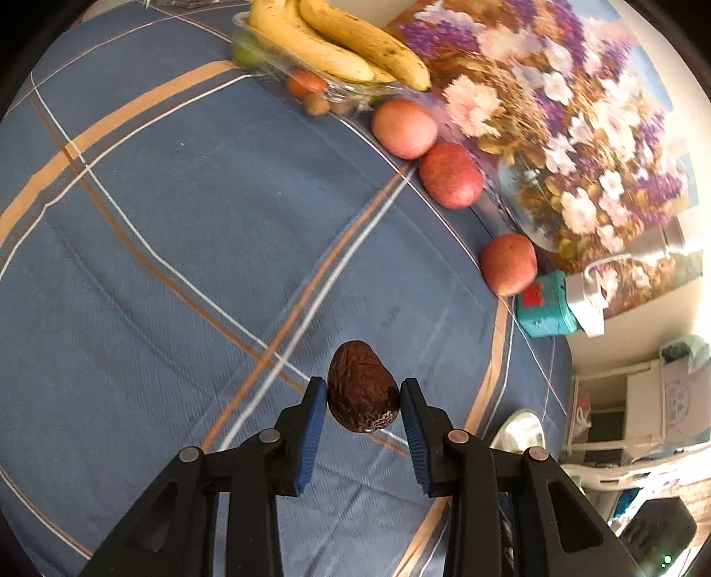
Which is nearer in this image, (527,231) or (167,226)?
(167,226)

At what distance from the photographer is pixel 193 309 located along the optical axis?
0.13 metres

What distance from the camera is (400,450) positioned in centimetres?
19.6

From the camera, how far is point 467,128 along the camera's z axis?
25.9 cm

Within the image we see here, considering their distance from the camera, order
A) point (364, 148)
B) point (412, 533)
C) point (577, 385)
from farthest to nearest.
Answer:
point (577, 385), point (364, 148), point (412, 533)

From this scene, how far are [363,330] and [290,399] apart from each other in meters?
0.07

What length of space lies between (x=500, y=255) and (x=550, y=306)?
0.390 feet

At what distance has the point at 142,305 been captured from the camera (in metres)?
0.12

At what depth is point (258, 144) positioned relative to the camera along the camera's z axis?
0.570ft

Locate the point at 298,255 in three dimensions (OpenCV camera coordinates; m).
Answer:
(-0.041, -0.038, 0.179)

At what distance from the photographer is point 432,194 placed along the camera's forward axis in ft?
0.91

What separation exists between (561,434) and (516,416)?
0.37 metres

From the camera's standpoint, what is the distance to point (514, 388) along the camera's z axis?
303mm

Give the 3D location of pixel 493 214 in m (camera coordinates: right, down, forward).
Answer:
(0.188, -0.136, 0.332)

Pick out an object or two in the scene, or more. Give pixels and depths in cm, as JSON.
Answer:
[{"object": "dark wrinkled fruit", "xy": [361, 392], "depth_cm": 11.6}]

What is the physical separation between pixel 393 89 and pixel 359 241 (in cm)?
17.4

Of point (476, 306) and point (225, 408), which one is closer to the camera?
point (225, 408)

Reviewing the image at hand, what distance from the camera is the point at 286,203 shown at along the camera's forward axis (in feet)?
0.59
